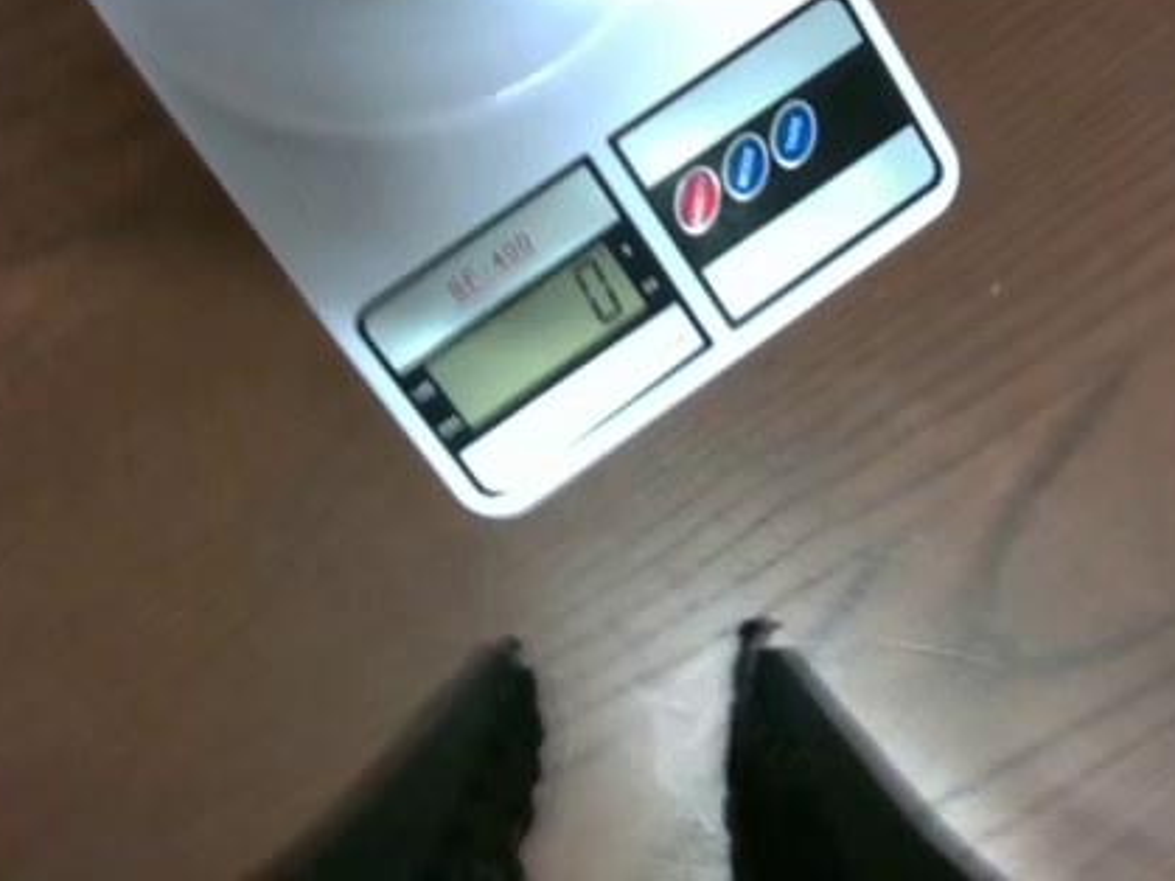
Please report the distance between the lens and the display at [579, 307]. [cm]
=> It's about 22.0 cm away.
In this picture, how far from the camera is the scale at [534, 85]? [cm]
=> 20.9 cm.
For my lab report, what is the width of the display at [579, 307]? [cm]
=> The display at [579, 307]: about 2.1 cm.
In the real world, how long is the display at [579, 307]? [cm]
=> Roughly 5.2 cm.
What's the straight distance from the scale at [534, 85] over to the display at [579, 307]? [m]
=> About 0.052 m.
